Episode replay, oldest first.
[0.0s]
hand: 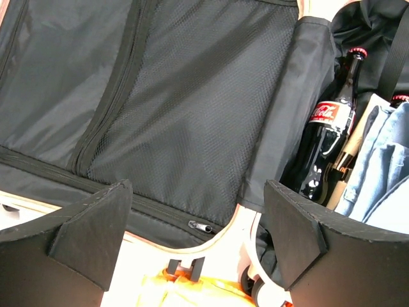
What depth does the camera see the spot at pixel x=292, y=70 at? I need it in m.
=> 0.302
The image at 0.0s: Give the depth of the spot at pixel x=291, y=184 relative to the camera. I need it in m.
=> 0.363
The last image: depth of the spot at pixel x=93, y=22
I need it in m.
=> 0.344
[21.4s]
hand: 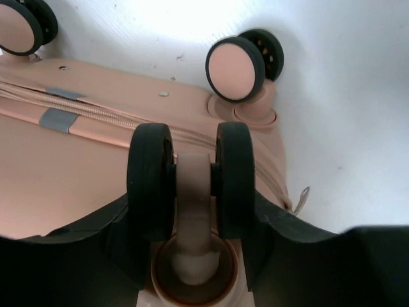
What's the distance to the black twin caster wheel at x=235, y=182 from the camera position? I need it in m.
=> 0.093
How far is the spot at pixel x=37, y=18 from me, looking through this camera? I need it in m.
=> 0.269
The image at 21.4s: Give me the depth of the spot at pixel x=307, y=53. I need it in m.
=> 0.226
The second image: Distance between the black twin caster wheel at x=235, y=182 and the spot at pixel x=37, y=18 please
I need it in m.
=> 0.307
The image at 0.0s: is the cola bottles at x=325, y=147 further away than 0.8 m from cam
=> nope
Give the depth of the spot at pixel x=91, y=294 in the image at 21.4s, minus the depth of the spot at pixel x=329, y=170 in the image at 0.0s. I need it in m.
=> -0.292
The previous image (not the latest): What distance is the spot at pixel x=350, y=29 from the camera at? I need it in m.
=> 0.367
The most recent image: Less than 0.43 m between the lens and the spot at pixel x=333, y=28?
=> yep
